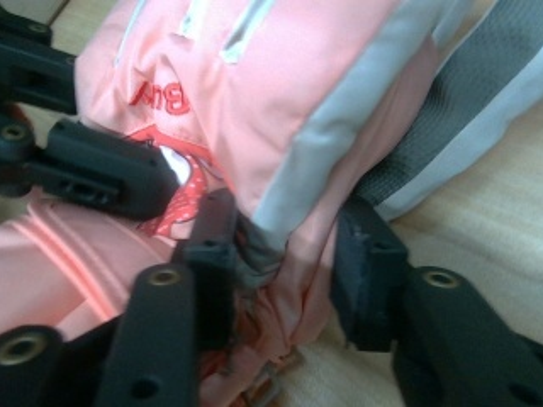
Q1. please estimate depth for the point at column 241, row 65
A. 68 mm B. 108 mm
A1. A. 68 mm

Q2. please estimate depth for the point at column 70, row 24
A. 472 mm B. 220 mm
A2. B. 220 mm

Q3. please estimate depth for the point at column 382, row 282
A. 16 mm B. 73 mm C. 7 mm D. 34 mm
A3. B. 73 mm

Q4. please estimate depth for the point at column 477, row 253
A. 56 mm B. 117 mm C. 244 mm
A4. B. 117 mm

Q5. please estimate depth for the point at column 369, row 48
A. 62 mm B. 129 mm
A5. A. 62 mm

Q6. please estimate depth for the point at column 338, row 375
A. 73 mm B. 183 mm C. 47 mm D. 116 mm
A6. D. 116 mm

